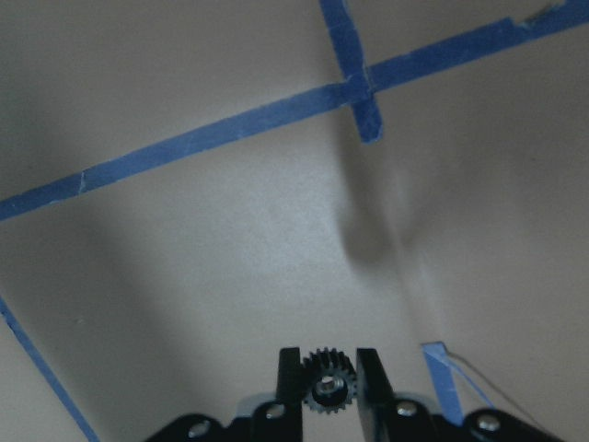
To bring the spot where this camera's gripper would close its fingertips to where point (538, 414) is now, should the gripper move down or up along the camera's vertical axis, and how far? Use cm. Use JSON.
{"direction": "down", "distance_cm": 3.6}

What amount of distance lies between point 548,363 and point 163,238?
0.19 metres

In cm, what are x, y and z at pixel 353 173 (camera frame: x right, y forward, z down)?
(2.2, 17.5, -1.8)

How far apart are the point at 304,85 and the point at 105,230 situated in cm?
12.4

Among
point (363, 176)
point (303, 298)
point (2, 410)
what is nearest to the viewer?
point (363, 176)

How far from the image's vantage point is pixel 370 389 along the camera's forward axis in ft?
0.42

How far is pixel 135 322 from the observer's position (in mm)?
235

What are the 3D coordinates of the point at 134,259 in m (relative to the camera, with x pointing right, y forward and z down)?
(-0.084, 0.217, 0.021)

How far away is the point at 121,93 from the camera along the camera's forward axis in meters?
0.18

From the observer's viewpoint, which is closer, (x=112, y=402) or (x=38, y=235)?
(x=38, y=235)

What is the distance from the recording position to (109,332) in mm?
243

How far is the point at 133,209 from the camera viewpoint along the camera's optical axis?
204 millimetres

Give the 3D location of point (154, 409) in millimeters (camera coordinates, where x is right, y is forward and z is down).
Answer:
(-91, 264, 119)

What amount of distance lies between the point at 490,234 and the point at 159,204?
147mm

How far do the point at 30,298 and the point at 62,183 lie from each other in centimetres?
8.4

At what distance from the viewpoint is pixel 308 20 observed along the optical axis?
0.506 feet

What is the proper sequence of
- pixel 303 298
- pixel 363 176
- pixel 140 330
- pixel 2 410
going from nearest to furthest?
pixel 363 176 < pixel 303 298 < pixel 140 330 < pixel 2 410

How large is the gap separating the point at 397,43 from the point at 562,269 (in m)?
0.11

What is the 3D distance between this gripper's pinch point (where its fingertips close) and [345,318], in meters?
0.05

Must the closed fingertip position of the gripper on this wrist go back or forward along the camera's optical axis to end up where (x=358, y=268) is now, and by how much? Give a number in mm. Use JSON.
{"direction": "forward", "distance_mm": 33}

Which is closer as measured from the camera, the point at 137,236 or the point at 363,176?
the point at 363,176

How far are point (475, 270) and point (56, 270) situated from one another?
0.21m

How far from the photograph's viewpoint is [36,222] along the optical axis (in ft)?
0.72

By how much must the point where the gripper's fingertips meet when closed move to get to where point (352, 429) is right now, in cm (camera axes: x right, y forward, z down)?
(1.8, 7.7, 5.8)

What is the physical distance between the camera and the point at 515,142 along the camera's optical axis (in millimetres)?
157

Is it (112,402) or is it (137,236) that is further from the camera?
(112,402)

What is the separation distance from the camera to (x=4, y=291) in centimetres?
24.7
